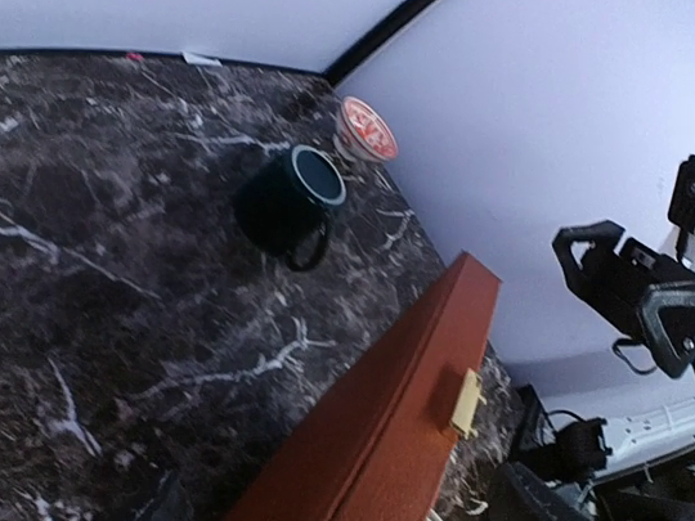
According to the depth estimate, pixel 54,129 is 31.7 centimetres from the camera.
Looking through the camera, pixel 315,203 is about 40.4 centimetres away.
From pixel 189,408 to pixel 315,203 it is 21.1 centimetres.
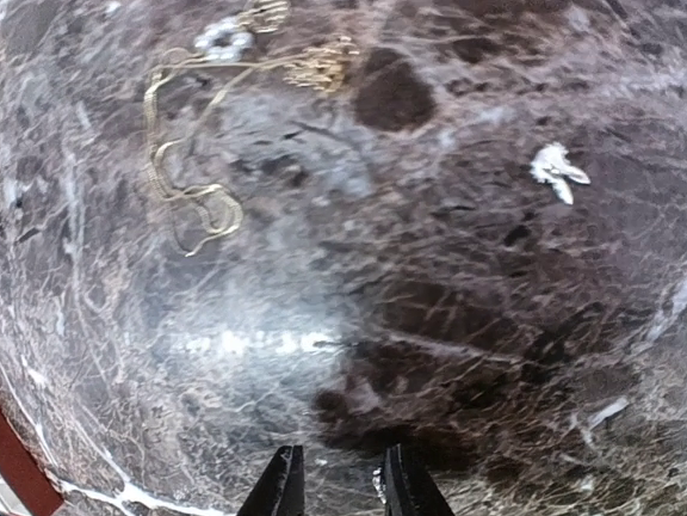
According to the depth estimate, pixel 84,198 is 10.1 centimetres from the camera.
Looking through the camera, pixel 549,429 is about 8.5 centimetres away.
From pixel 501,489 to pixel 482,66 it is 10.3 centimetres.
